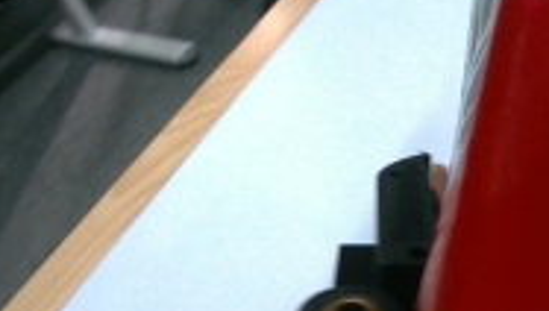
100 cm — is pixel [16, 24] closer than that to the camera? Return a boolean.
False
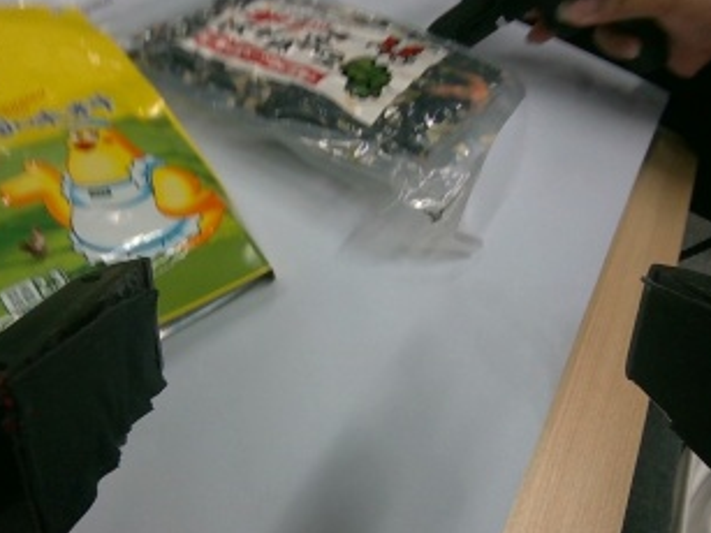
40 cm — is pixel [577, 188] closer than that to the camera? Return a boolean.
True
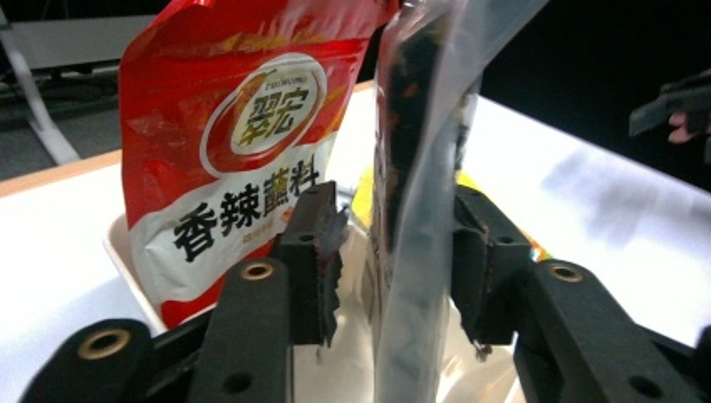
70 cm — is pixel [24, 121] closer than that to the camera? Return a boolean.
False
